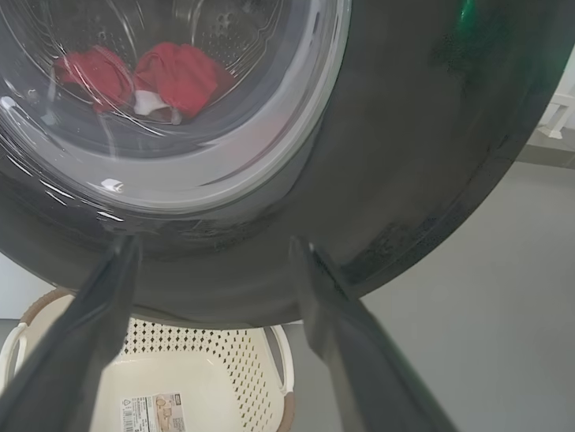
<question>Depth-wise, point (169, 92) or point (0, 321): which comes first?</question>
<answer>point (169, 92)</answer>
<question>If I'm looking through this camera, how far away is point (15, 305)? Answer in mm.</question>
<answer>486 millimeters</answer>
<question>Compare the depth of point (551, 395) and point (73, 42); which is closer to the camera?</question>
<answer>point (73, 42)</answer>
